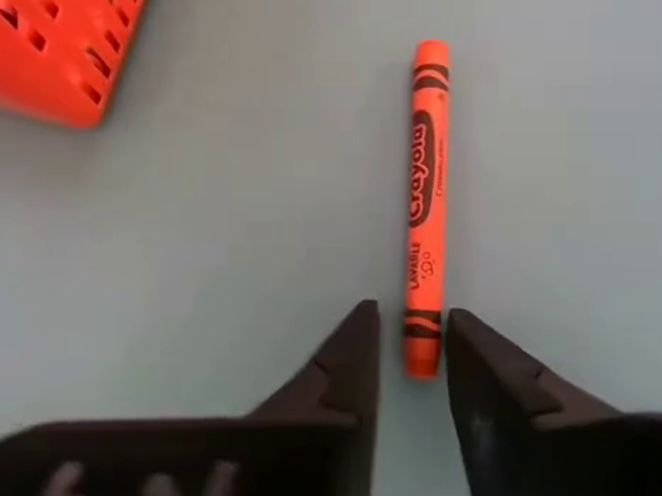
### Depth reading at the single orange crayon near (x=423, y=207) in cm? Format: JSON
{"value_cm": 10.8}

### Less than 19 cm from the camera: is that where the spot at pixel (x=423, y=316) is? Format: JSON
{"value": true}

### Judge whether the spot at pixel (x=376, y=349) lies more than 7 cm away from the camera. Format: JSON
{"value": true}

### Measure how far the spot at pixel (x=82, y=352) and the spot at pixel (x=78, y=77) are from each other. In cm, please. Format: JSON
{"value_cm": 6.3}

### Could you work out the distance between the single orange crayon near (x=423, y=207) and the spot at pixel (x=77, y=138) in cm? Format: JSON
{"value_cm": 8.9}

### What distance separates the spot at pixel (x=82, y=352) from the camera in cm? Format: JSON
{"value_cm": 11.3}

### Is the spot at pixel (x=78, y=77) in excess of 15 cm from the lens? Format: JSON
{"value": false}

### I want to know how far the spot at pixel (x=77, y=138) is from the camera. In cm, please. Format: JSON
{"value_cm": 12.1}

